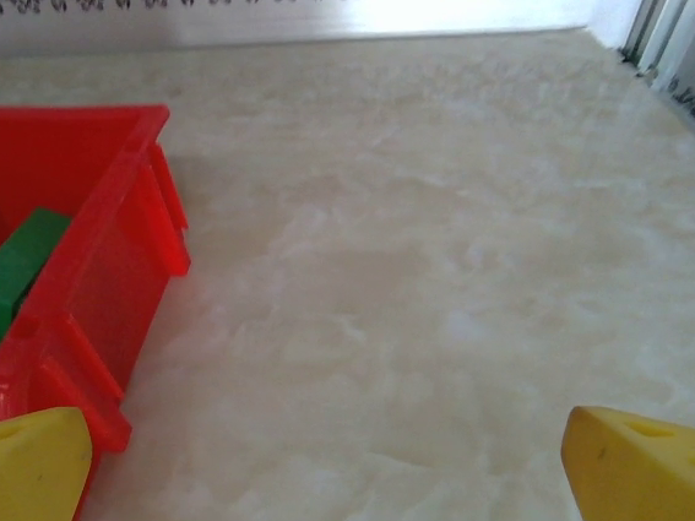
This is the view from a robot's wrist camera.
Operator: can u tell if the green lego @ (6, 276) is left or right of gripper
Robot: left
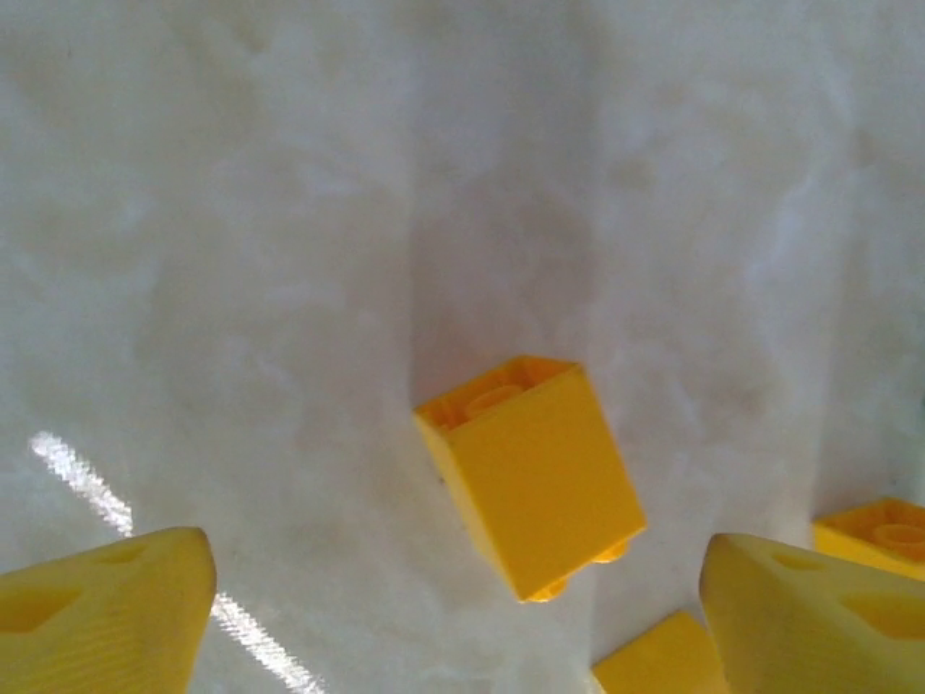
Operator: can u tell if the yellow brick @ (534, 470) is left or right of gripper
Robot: right
